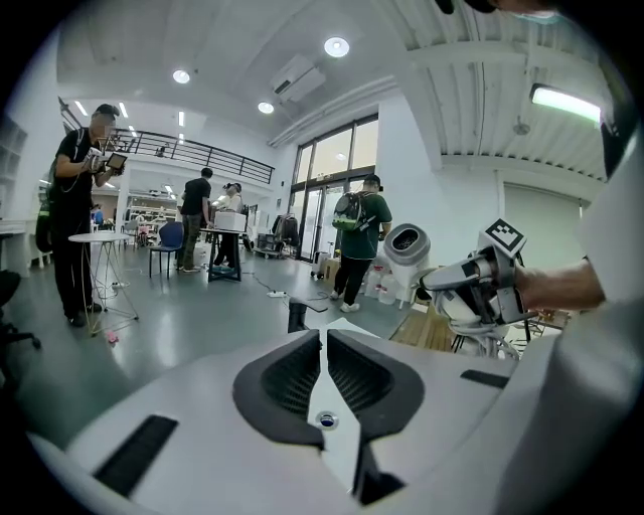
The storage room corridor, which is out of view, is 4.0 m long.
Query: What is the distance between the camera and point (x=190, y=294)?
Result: 139 cm
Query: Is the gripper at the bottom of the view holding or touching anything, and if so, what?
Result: It has a flat, pale, pointed piece with a round metal fastener between its black jaws.
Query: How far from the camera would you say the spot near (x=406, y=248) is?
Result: 20 cm
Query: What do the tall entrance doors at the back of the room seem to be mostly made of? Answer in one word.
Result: Glass
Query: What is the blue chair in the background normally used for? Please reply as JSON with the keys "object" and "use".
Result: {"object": "blue chair", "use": "sitting on"}
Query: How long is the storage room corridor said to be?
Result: 4.0 m long
